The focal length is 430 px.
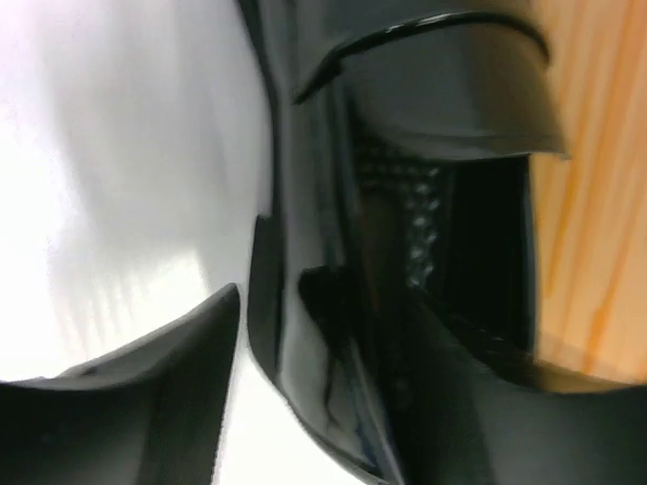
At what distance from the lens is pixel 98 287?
0.500ft

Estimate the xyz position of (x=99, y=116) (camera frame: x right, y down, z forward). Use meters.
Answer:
(-0.072, -0.041, 0.136)

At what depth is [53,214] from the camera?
0.138 meters

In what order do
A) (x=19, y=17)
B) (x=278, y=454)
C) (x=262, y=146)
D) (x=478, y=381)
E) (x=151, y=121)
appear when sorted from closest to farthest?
(x=478, y=381), (x=19, y=17), (x=151, y=121), (x=262, y=146), (x=278, y=454)

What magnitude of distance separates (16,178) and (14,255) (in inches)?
0.99

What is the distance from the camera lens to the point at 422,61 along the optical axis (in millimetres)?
100

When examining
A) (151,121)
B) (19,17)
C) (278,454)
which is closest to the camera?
(19,17)

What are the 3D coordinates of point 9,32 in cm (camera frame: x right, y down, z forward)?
(-8.9, -6.0, 11.8)

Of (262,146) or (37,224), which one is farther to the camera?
(262,146)

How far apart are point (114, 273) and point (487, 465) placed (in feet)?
0.447

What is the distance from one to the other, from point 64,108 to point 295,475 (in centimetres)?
21.0

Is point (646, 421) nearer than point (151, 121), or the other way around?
point (646, 421)

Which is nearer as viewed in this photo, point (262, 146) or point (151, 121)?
point (151, 121)

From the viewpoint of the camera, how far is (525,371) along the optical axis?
0.235 feet

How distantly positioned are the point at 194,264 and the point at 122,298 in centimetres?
2.9

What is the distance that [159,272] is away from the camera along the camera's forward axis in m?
0.162

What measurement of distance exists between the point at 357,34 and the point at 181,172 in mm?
82

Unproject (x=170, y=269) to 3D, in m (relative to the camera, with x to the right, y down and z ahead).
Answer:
(-0.059, 0.010, 0.163)

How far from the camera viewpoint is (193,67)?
0.145 meters

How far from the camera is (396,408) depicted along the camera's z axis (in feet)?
0.363

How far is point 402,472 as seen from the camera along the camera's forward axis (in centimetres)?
10.7

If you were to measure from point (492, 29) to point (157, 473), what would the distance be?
117 millimetres

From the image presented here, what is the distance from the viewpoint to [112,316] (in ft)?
0.519
